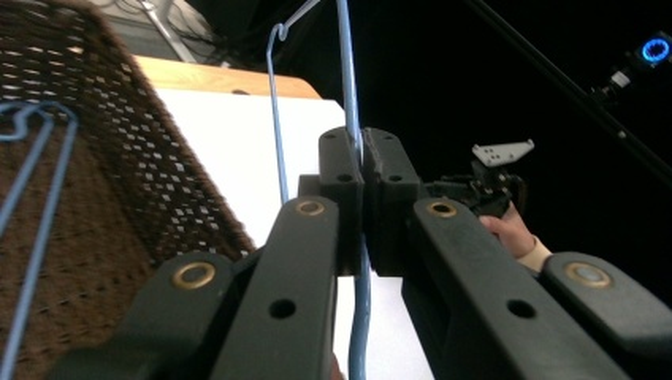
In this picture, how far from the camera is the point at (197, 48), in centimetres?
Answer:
The camera sees the point at (197, 48) at a depth of 189.6 centimetres.
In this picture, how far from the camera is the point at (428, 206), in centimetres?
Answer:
The camera sees the point at (428, 206) at a depth of 8.0 centimetres.
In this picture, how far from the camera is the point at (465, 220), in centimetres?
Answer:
The camera sees the point at (465, 220) at a depth of 7.4 centimetres.
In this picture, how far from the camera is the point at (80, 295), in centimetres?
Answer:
The camera sees the point at (80, 295) at a depth of 24.2 centimetres.
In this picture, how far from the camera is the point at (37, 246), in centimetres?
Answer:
The camera sees the point at (37, 246) at a depth of 24.4 centimetres.
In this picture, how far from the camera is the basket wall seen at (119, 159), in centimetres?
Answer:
The camera sees the basket wall seen at (119, 159) at a depth of 29.6 centimetres.
